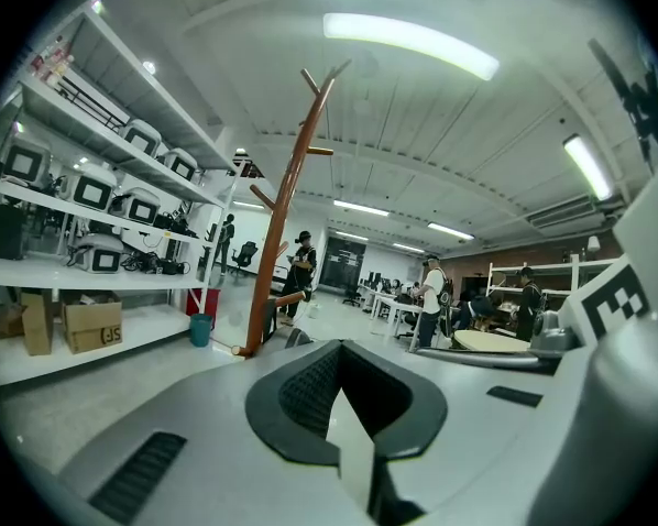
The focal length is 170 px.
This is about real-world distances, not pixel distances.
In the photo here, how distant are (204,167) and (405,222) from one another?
436.0cm

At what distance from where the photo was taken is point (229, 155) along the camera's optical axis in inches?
75.94

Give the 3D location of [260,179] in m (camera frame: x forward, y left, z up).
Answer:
(4.483, 2.067, 2.475)

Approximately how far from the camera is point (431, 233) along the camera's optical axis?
435.4cm

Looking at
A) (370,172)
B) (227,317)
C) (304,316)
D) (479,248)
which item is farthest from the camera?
(479,248)

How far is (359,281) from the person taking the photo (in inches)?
194.62

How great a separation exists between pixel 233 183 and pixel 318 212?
3440 millimetres

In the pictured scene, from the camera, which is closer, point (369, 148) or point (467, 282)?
point (369, 148)

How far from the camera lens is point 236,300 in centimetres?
300.0

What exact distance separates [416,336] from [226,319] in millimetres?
2963

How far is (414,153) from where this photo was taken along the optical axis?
76.44 inches

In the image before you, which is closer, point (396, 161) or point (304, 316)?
point (396, 161)

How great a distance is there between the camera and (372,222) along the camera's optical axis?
4.717 metres

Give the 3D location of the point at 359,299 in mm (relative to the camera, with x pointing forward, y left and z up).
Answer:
(5078, -943, -1159)

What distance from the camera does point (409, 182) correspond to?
2.630 meters

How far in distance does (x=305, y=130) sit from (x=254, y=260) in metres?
5.148

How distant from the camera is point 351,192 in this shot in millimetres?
3571
